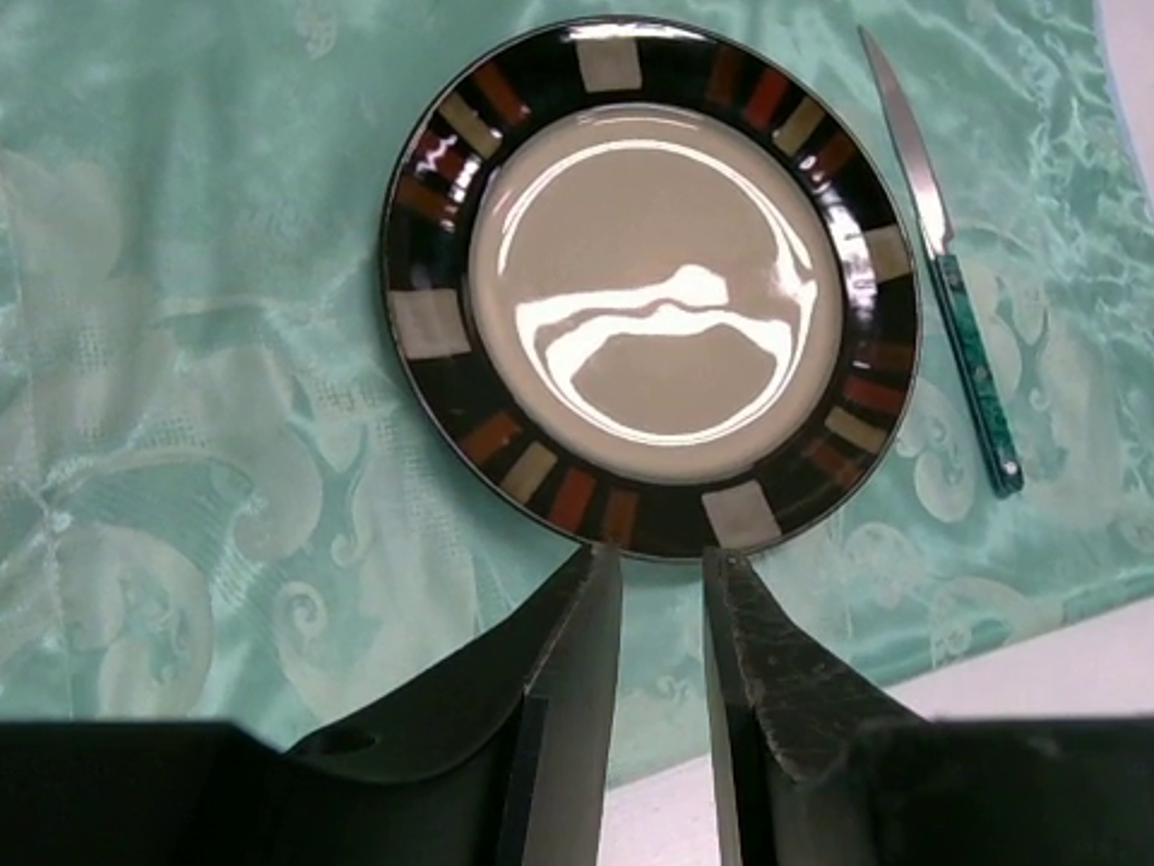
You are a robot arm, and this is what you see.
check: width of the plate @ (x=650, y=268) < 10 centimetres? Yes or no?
no
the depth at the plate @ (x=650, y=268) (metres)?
I'd estimate 0.383 metres.
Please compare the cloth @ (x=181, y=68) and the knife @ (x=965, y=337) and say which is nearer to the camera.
It's the cloth.
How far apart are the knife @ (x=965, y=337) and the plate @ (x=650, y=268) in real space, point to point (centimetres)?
roughly 15.4 centimetres
